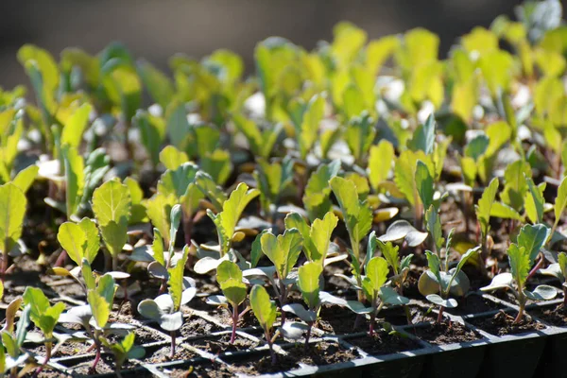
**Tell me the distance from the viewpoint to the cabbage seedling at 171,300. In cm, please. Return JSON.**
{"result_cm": 53.4}

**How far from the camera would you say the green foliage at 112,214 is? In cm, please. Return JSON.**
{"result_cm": 57.7}

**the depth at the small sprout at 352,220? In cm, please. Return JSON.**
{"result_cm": 57.2}

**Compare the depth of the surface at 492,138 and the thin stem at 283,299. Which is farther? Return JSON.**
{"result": "surface at 492,138"}

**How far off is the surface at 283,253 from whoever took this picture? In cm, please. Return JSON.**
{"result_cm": 54.3}

